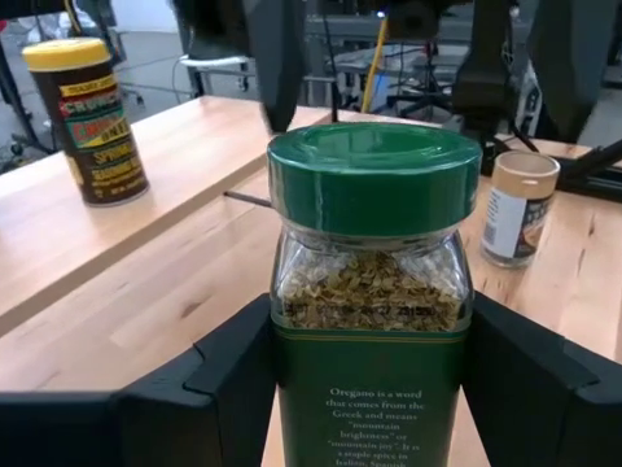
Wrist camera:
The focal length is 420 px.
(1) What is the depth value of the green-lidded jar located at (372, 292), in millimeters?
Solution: 78 mm
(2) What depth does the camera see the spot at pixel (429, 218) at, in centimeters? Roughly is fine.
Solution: 7 cm
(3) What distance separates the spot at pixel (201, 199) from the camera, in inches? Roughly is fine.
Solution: 13 in
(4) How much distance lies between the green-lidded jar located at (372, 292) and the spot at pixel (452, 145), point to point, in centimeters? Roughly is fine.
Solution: 3 cm
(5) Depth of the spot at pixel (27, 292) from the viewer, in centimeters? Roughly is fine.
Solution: 23 cm
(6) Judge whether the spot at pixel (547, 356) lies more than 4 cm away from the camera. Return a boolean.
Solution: true
